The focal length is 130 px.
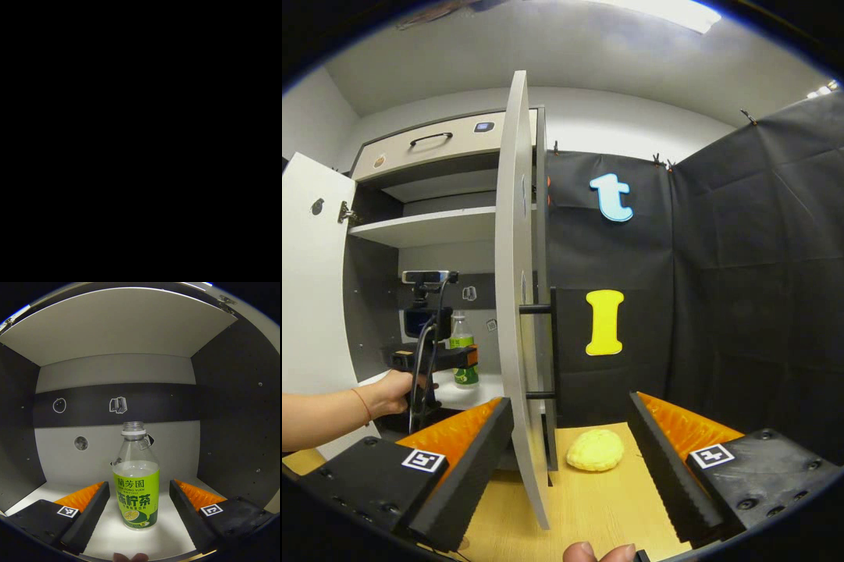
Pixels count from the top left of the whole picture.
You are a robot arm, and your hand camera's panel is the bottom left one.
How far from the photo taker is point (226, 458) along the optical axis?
212mm

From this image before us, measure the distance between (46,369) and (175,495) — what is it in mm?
474

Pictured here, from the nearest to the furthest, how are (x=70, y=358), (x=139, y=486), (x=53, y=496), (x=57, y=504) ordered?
(x=57, y=504) < (x=139, y=486) < (x=53, y=496) < (x=70, y=358)

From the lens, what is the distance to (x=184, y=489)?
119 mm

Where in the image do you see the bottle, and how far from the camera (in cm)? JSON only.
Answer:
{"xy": [135, 493], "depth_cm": 12.8}

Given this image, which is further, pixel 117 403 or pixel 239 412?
pixel 117 403

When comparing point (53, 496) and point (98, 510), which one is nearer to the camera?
point (98, 510)

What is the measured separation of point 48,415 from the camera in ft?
0.92

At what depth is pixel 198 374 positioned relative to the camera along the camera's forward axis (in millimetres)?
305

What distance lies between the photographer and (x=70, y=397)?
0.29 metres

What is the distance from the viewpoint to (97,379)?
11.65 inches

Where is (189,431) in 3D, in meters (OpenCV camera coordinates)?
(0.137, 0.028, 0.324)

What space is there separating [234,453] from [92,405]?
0.35 m

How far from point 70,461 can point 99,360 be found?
0.33m

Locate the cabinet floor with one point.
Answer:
(99, 539)

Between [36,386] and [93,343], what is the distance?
0.23 metres

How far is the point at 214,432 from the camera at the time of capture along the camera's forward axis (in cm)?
26.1

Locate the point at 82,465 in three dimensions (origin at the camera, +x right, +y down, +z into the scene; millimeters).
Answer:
(-156, 134, 295)

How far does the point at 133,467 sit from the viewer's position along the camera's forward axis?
0.14 meters
